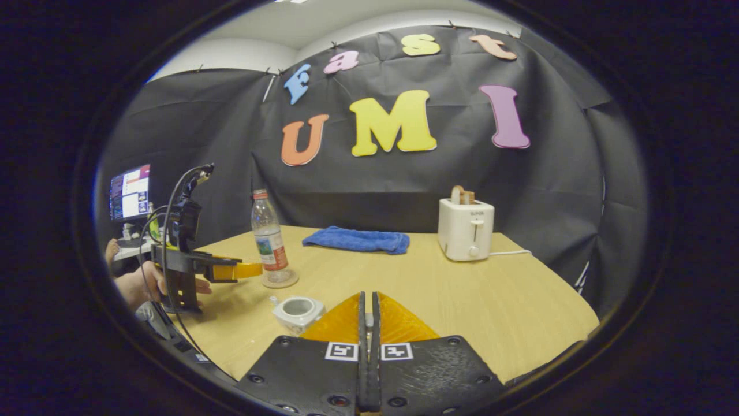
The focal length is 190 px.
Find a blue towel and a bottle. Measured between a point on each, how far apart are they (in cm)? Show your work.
Blue towel: at (335, 237), depth ≈ 62.2 cm
Bottle: at (278, 276), depth ≈ 35.3 cm
Gap across the image ≈ 11.1 cm
Depth gap = 62.2 - 35.3 = 26.9 cm
Distance = √(gap across the image² + depth gap²) = √(11.1² + 26.9²) = 29.1 cm
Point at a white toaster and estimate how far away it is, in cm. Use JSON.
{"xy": [465, 220], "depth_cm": 39.1}
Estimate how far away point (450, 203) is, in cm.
47.8
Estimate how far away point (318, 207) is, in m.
0.868
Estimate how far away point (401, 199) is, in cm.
67.9
